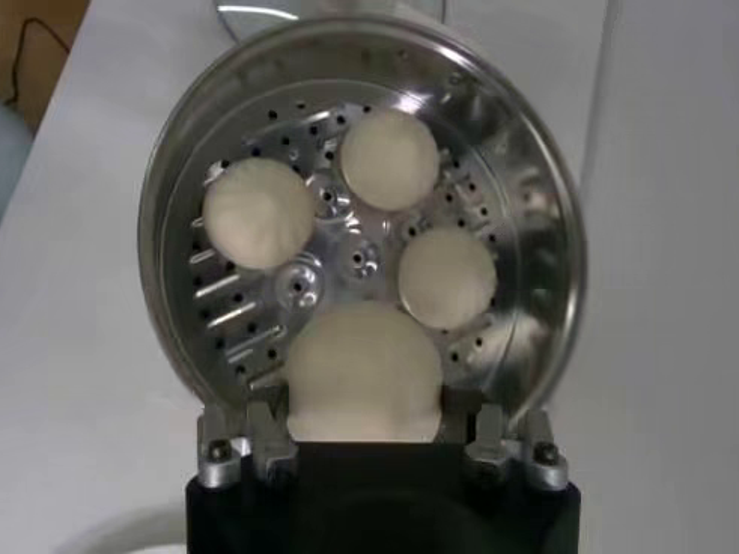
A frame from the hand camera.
Prompt: Is the spot at pixel (161, 345) or the spot at pixel (234, 264) the nearer one?
Response: Of the spot at pixel (161, 345) and the spot at pixel (234, 264), the one in front from the camera's view is the spot at pixel (161, 345).

Prompt: I need the actual distance from the spot at pixel (234, 264) to the spot at pixel (589, 458), not the on-screen one. (in millimeters)
Response: The 3D distance between the spot at pixel (234, 264) and the spot at pixel (589, 458) comes to 465 millimeters.

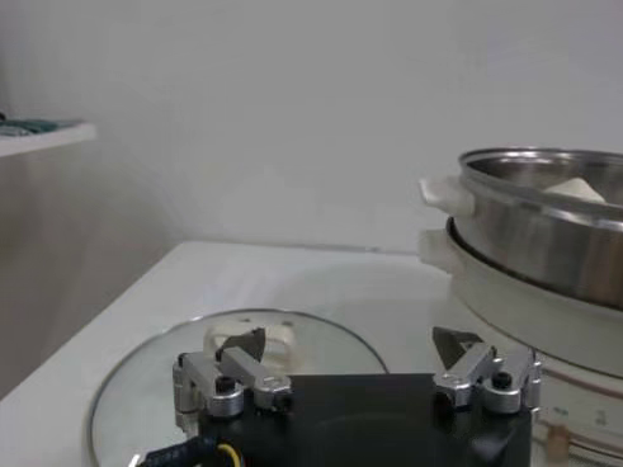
Prompt: Is the spot at pixel (515, 65) or the spot at pixel (229, 217) the nearer one?
Response: Of the spot at pixel (515, 65) and the spot at pixel (229, 217), the one in front from the camera's view is the spot at pixel (515, 65).

Prompt: I need the actual distance from the spot at pixel (295, 178) to the spot at pixel (340, 395), not the on-screen one. (in millimeters)
Response: The 3D distance between the spot at pixel (295, 178) and the spot at pixel (340, 395) comes to 592 millimeters.

